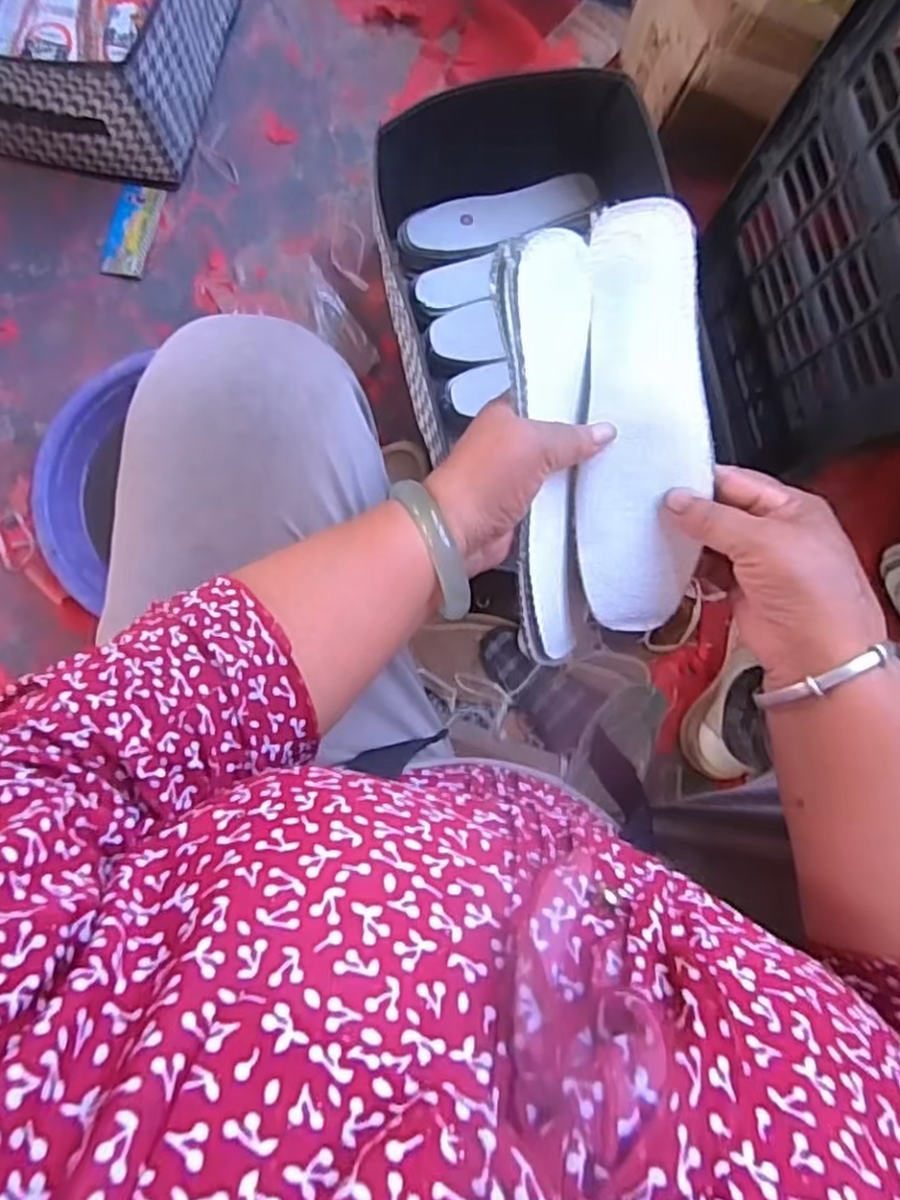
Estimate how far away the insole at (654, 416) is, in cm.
37.7
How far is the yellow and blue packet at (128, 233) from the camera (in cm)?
88.6
